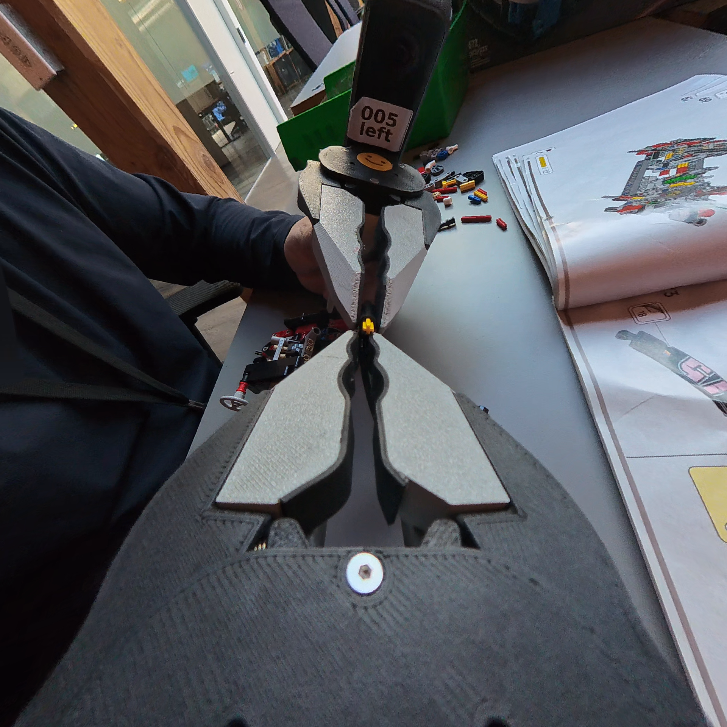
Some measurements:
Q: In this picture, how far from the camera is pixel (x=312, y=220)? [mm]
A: About 162 mm.
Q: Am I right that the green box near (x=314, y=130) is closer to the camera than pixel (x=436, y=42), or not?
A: Nope.
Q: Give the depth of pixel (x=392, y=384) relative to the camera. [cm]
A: About 9.9 cm.
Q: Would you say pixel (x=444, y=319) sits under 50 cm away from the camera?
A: Yep.
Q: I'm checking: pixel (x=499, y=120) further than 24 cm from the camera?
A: Yep.
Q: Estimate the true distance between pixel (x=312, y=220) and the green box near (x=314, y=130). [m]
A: About 0.459 m.
